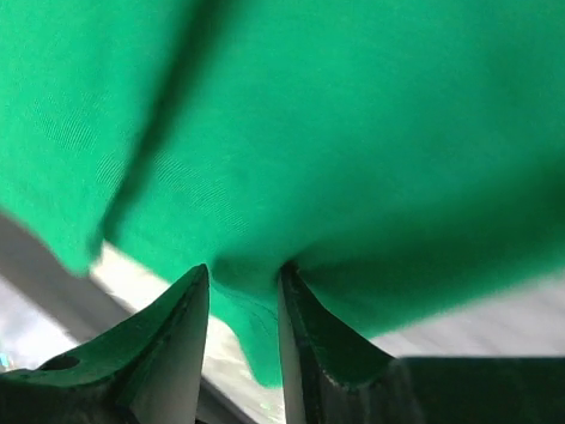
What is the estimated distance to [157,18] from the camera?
0.101 meters

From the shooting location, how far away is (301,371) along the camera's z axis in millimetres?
71

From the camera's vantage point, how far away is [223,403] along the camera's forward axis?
297 mm

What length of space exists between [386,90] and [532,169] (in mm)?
31

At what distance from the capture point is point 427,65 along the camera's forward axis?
85mm

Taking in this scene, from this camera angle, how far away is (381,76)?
3.58 inches

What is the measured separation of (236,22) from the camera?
0.311 feet

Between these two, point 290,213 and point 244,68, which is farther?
point 290,213

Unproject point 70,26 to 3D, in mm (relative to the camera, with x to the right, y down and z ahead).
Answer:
(-53, -46, 115)

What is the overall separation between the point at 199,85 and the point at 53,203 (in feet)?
0.375

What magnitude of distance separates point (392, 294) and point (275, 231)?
3.7 cm

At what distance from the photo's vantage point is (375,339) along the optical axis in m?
0.155

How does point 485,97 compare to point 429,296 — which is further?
point 429,296

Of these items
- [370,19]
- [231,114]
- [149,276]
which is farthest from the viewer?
[149,276]

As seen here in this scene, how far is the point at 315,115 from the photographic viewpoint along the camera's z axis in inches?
4.08

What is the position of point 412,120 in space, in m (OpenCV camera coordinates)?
(0.026, -0.018, 0.095)

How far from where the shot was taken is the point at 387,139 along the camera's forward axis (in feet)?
0.329

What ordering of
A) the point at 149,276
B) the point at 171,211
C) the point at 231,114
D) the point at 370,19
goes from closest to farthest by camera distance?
the point at 370,19
the point at 231,114
the point at 171,211
the point at 149,276

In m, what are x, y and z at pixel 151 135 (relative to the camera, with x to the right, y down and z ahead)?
(-0.038, -0.022, 0.133)

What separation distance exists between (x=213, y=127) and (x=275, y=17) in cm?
3.7

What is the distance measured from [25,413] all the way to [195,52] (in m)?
0.084

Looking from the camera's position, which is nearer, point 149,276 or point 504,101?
point 504,101

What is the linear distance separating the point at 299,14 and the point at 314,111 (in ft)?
0.070
